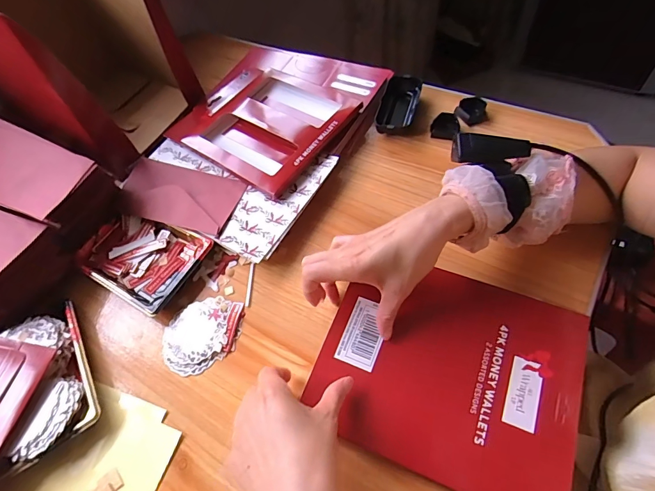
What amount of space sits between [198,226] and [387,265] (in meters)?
0.259

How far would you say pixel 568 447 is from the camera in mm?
326

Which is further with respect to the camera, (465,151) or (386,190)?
(386,190)

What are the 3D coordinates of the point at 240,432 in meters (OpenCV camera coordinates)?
(-0.067, 0.145, 0.299)

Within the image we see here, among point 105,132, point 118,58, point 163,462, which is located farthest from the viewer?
point 118,58

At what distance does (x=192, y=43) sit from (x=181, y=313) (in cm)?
58.8

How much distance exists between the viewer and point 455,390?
1.177 feet

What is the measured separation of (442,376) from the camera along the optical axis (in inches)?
14.46

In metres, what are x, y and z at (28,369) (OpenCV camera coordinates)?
(-0.318, 0.132, 0.410)

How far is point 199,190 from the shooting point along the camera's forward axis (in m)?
0.518

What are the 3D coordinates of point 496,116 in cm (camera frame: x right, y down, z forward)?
(24.2, -18.6, 55.3)

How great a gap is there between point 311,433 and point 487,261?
0.906 feet

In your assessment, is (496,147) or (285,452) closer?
(285,452)

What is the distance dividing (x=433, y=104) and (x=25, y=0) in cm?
62.9

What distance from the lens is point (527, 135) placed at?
533mm

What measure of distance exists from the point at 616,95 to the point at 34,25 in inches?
77.93

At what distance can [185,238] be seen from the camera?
20.00 inches

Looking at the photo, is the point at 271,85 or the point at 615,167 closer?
the point at 615,167

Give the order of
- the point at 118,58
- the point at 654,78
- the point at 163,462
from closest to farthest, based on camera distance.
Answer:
1. the point at 163,462
2. the point at 118,58
3. the point at 654,78

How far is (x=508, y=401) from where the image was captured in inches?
13.71

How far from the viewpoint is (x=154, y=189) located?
52.1 cm

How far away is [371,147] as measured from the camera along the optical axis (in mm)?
556

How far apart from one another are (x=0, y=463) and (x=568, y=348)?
549 millimetres
